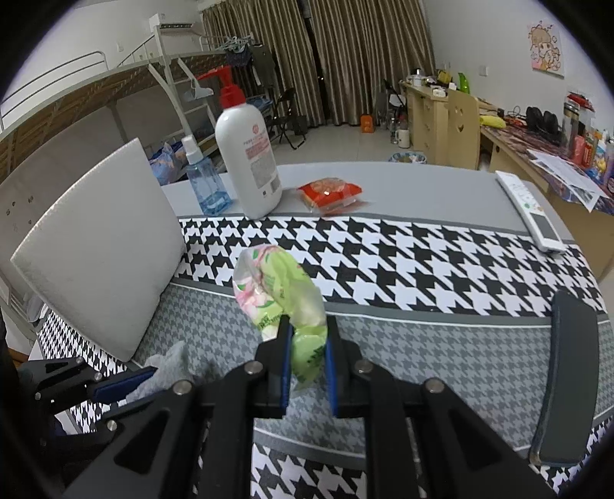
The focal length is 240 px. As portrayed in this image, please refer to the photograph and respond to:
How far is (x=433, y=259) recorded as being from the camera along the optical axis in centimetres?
20.5

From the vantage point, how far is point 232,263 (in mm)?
252

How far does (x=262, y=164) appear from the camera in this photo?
0.266 metres

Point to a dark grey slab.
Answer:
(568,376)

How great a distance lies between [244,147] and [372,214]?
16.6 cm

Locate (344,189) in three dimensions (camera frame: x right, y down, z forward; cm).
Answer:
(4.4, -8.5, 26.7)

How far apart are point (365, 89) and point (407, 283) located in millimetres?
3647

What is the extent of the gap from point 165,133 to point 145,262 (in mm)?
3120

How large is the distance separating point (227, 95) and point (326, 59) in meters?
3.548

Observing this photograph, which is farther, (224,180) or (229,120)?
(224,180)

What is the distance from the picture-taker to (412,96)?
178.5 cm

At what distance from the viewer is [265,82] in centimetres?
265.2

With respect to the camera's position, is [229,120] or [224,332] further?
[229,120]

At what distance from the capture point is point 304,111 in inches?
124.24

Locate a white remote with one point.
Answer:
(525, 207)

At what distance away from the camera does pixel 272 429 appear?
12.8 cm

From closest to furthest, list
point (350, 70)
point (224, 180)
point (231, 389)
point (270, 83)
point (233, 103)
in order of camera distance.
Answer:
point (231, 389)
point (233, 103)
point (224, 180)
point (350, 70)
point (270, 83)

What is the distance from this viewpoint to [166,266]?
0.788ft

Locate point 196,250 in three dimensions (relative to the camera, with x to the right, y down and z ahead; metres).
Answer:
(-0.144, -0.014, 0.283)
